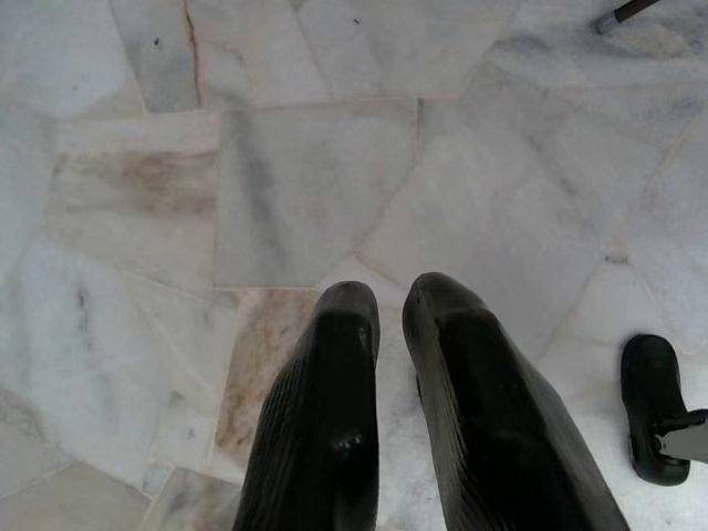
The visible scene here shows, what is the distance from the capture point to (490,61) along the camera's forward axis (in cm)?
74.5

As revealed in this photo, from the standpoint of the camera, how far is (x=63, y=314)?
0.814m

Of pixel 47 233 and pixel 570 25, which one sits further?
pixel 47 233

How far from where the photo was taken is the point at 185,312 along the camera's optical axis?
76.8 centimetres

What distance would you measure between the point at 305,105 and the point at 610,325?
603mm

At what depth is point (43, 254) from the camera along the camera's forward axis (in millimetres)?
844

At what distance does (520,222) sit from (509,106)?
0.195 metres

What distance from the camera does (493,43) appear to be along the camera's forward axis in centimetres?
74.9

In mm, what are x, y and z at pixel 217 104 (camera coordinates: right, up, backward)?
(-258, 296, -817)

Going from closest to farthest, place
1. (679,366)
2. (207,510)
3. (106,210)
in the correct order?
(679,366), (207,510), (106,210)

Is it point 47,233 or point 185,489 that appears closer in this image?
point 185,489

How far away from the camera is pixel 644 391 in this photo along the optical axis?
0.612 meters

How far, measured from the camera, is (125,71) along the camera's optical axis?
86.7 centimetres

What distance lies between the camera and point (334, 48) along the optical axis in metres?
0.794

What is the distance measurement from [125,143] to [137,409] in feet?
1.605

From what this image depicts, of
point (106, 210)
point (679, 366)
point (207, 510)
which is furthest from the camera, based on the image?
point (106, 210)

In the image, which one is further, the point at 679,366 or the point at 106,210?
the point at 106,210

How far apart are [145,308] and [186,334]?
93 millimetres

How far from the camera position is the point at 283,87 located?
0.799 metres

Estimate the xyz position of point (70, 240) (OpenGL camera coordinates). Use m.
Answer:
(-0.541, 0.049, -0.838)

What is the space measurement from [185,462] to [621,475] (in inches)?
25.96

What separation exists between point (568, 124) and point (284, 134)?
18.39 inches

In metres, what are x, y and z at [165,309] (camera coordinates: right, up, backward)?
(-0.334, -0.073, -0.775)
